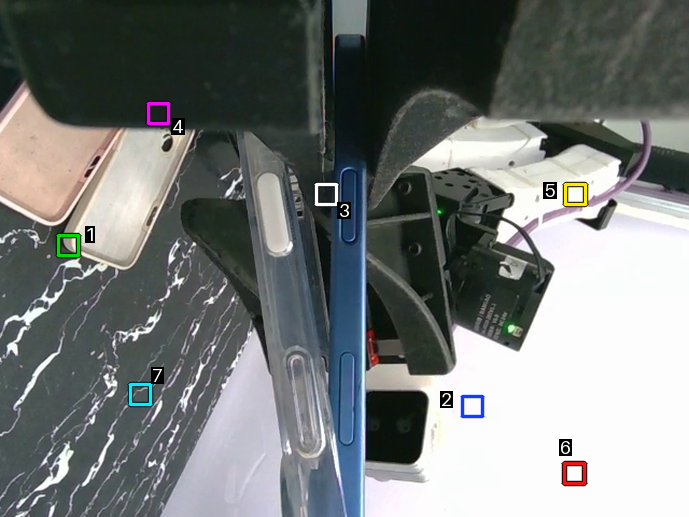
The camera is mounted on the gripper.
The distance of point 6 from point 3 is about 64.9 cm.
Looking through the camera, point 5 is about 44.5 cm away.
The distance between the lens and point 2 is 66.5 cm.
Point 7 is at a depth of 48.5 cm.
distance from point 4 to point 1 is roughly 35.5 cm
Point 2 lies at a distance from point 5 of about 34.8 cm.
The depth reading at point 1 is 33.2 cm.
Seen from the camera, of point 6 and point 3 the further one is point 6.
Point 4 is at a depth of 3.3 cm.
